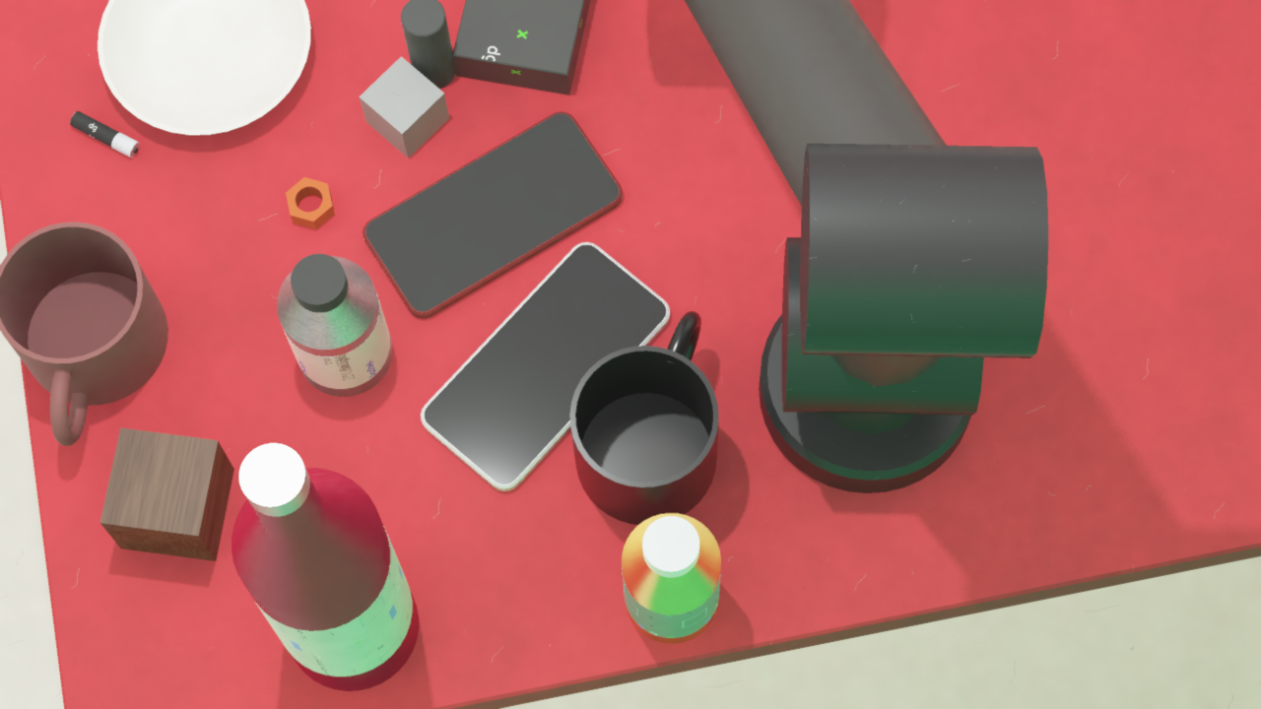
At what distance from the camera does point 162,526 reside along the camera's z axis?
4.590 ft

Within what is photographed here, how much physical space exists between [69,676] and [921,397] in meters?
0.507

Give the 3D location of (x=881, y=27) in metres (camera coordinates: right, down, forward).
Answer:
(0.155, -0.202, 1.554)

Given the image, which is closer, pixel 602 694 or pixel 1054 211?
pixel 1054 211

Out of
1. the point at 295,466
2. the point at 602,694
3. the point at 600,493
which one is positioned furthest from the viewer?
the point at 602,694

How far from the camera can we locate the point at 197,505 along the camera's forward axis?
1403 mm

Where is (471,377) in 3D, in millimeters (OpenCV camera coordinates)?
(-93, 14, 1475)

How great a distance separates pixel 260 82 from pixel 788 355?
414 millimetres

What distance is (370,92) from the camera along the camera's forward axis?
1506 millimetres

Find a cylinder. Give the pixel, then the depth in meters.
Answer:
(429,40), 1.482 meters

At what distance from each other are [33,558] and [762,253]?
44.61 inches

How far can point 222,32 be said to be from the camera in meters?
1.557

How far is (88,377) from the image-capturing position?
143.7cm

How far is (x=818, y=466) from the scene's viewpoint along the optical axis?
1.429 metres

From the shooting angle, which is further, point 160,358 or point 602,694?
point 602,694

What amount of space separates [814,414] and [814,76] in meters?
0.293

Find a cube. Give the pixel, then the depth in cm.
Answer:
[167, 494], 140.5 cm

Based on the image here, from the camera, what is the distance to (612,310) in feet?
4.879

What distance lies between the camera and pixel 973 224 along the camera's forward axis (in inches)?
42.92
